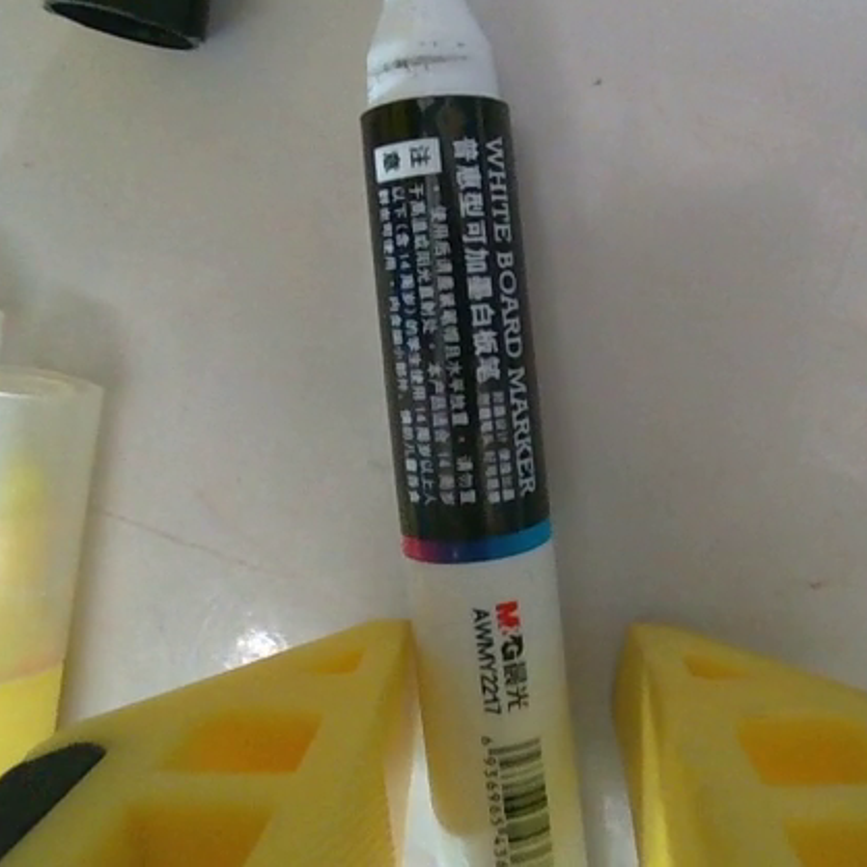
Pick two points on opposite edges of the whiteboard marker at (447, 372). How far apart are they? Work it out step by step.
True span ≈ 1.5 cm
Opposite edges: (386, 379), (532, 364)
Span in pixels = √((532 - 386)² + (379 - 364)²) = 147 px
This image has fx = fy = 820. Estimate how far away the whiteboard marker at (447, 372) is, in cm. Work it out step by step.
Distance from the camera = focal length × true span / span in pixels = 820 × 1.5 / 147 = 8.4 cm
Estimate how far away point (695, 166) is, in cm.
8.5
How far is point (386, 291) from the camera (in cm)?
8.1
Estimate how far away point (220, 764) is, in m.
0.071
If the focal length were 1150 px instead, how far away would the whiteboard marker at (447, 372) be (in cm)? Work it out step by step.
Distance from the camera = focal length × true span / span in pixels = 1150 × 1.5 / 147 = 11.7 cm
